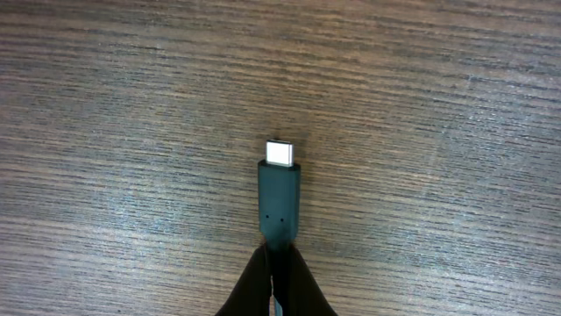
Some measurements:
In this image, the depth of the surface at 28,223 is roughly 4 in.
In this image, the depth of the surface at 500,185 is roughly 3 in.
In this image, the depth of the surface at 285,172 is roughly 3 in.
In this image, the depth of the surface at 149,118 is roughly 3 in.
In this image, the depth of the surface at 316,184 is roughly 3 in.
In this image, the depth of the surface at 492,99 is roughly 3 in.
